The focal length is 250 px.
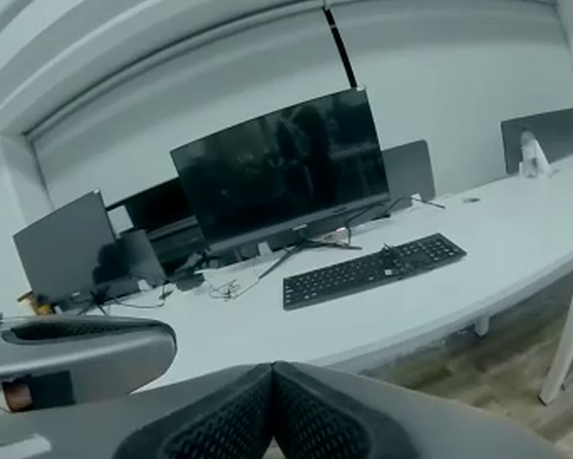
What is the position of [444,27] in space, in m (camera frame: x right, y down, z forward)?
(0.850, -1.066, 1.028)

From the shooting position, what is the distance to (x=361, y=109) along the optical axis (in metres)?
0.72

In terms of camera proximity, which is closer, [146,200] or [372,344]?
[372,344]

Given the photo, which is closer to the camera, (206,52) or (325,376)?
(325,376)

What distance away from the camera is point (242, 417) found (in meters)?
0.07

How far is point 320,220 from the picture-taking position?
0.82 m

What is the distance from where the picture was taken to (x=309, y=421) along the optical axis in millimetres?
76

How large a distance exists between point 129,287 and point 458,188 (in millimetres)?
1696

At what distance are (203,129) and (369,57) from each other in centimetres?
87.0

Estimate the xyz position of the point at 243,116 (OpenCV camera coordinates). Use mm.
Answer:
(-194, -527, 1113)

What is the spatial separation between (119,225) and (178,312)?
2.574ft

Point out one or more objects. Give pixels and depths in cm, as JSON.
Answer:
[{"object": "keyboard", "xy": [372, 270], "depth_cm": 59.6}]

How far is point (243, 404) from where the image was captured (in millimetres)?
78

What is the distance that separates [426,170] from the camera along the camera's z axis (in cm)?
93.1

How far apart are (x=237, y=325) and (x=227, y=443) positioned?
0.54 metres

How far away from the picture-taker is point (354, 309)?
0.52 m

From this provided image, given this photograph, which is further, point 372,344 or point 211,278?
point 211,278

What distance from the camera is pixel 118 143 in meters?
1.11
